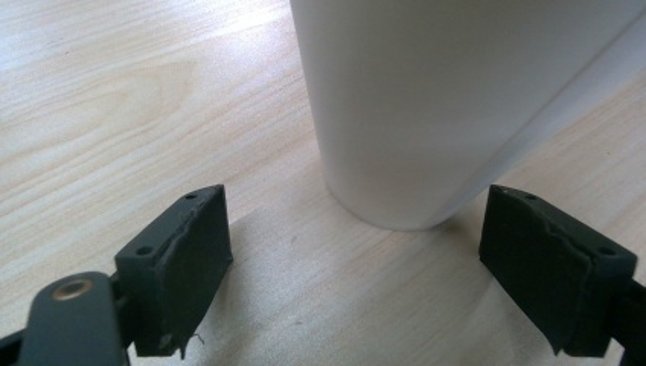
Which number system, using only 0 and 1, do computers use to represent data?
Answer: Binary
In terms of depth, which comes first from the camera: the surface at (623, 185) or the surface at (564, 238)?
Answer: the surface at (564, 238)
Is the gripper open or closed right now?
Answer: The gripper is open.
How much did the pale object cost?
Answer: The photo can't tell me that.
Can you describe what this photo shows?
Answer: A smooth white object that looks like a tapered cup stands on a light wood-grain surface. Two dark gripper fingers come in from the lower left and lower right corners.
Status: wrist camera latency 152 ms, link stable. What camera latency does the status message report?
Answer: 152 ms
